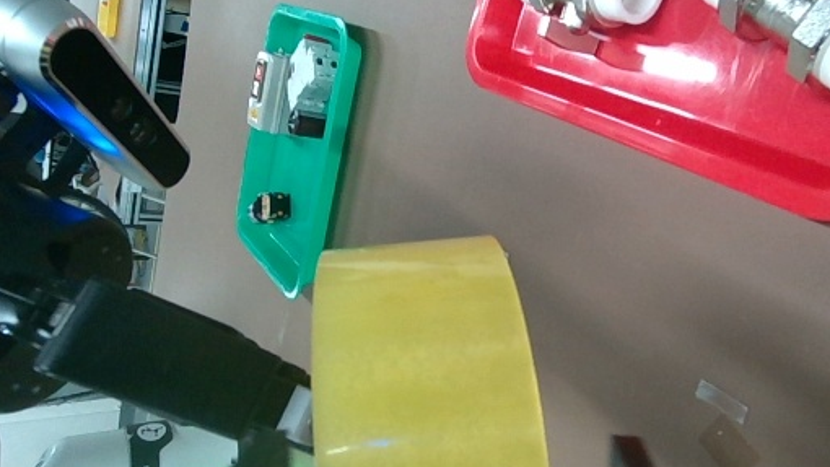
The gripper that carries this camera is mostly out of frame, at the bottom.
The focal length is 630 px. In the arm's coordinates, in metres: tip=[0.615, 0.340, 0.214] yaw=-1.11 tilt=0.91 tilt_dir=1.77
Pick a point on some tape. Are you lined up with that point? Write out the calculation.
Tape: pixel (428, 422)
Going straight down, the gripper lands at: (824, 370)
Gap right in the picture ≈ 0.020 m (measured parallel to the ground, though from here the point appears left of the landing spot)
Gap up in the picture ≈ 0.015 m (measured parallel to the ground, though from here the point appears below the landing spot)
Picture right, in the arm's axes = (cos(yaw), sin(yaw)) = (cos(-1.11), sin(-1.11)) = (0.445, -0.896)
Picture up, in the arm's axes = (-sin(yaw), cos(yaw)) = (0.896, 0.445)
Move = gap right × picture right + gap up × picture up = 0.020 × (0.445, -0.896) + 0.015 × (0.896, 0.445) = (0.022, -0.011) m
Target = tip + move = (0.615, 0.340) + (0.022, -0.011) = (0.637, 0.329) m
Distance to move = √(0.022² + (-0.011)²) = 0.025 m
Lined up (within 0.02 m)? 0.025 ≥ 0.02, so no
